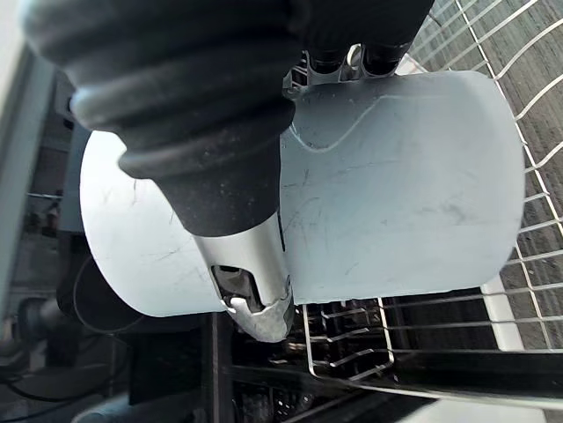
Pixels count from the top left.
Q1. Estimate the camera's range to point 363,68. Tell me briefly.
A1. Point 363,68 is at a depth of 9.9 cm.

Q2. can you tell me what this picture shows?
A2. a robot gripper with black ribbed sleeves and metal fingertips is at a pale, round-cornered sheet, with white wire racking around it.

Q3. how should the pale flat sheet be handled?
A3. hold it gently but firmly by an edge and keep it from knocking against the wires.

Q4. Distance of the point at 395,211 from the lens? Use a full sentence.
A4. From the look of it, the point at 395,211 is 8.3 cm from the camera.

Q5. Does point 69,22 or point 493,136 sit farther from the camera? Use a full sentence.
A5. Between point 69,22 and point 493,136, the one lying at greater depth is point 493,136.

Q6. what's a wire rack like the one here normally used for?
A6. it's normally used to hold or store things while letting air and water pass through.

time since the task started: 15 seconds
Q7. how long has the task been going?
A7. 15 seconds

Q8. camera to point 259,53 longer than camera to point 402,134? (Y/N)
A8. N.

